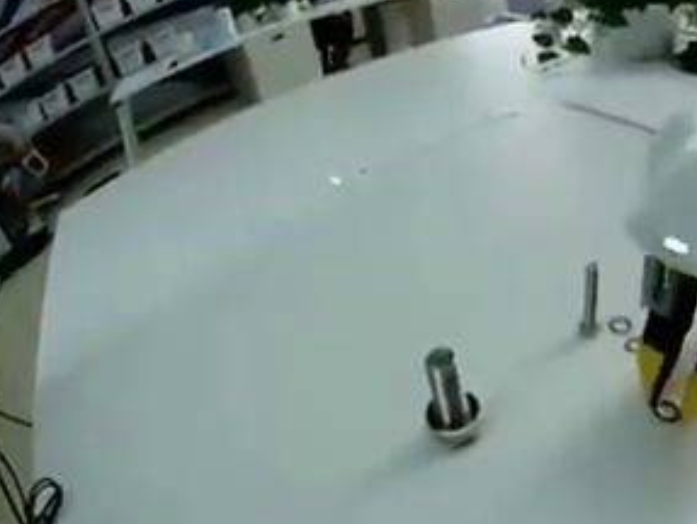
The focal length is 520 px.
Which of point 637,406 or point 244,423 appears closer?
point 637,406

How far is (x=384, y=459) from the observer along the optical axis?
315 mm

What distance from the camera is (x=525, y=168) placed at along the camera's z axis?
578 millimetres

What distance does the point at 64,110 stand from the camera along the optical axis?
4.512 meters

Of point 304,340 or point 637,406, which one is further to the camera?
point 304,340

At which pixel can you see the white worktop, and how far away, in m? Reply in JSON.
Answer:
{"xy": [290, 304], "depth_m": 0.484}

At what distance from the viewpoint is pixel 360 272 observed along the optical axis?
1.612ft

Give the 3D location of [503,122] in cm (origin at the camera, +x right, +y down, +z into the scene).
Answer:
(21.7, -21.0, 70.9)

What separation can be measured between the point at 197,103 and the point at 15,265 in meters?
2.467

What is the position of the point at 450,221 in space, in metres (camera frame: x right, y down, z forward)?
(0.103, -0.042, 0.522)

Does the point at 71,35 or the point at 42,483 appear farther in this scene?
the point at 71,35

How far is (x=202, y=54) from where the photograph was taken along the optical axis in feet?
9.173

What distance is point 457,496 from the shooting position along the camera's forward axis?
0.913ft

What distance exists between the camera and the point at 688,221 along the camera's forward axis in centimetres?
16.9

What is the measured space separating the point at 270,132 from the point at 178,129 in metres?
3.982

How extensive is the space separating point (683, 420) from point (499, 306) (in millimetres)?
174

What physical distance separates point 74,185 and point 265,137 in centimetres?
425.7

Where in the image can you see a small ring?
(620,326)

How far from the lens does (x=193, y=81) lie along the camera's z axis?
4873 mm
